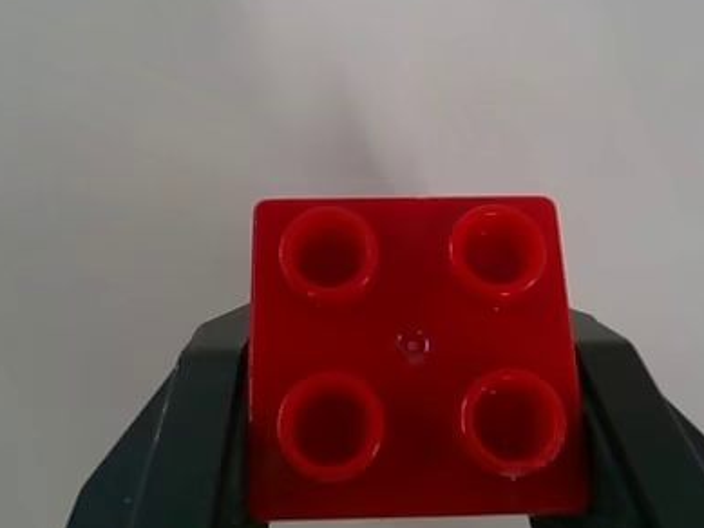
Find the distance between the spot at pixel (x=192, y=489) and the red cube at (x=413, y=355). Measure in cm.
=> 2.4 centimetres
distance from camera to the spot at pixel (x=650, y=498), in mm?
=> 60 millimetres
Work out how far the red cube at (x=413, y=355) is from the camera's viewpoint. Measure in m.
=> 0.071 metres
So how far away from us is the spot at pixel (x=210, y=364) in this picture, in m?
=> 0.075 metres
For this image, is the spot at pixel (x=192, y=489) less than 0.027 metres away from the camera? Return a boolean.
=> false
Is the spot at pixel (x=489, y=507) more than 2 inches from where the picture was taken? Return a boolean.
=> true
